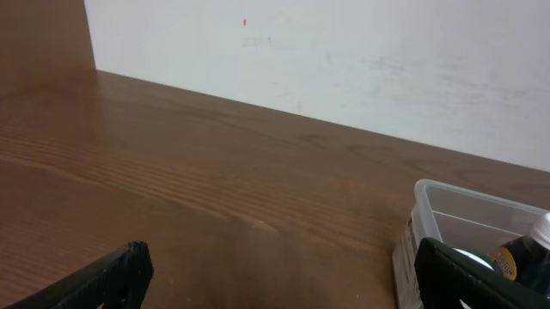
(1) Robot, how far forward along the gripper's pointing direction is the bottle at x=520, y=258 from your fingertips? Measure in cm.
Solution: 10.4
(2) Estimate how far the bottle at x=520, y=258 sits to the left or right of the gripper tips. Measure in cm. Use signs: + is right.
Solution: +21.0
